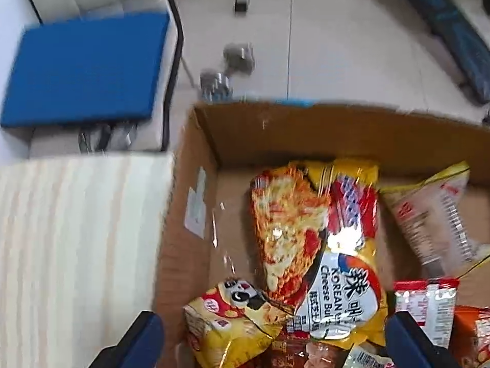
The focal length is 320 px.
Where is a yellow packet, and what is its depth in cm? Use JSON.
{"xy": [233, 321], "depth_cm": 21.7}
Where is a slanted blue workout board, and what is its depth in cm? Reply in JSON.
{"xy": [79, 70], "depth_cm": 58.5}
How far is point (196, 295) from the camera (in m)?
0.26
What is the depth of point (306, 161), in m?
0.28
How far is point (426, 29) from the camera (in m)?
1.24
